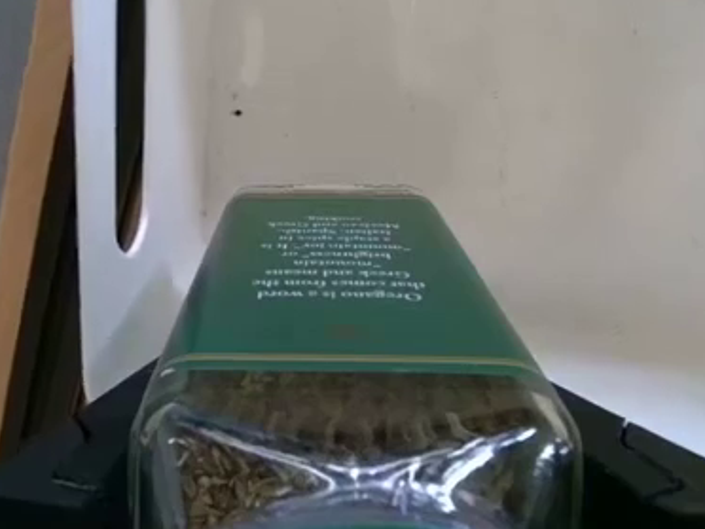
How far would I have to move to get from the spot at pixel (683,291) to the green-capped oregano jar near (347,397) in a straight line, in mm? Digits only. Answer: 159
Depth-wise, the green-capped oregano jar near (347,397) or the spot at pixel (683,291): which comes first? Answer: green-capped oregano jar near (347,397)
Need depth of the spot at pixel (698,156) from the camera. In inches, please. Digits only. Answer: 7.1
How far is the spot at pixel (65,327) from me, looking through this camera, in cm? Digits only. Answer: 17.9
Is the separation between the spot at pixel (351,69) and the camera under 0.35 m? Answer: yes
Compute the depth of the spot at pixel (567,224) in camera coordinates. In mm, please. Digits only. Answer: 183
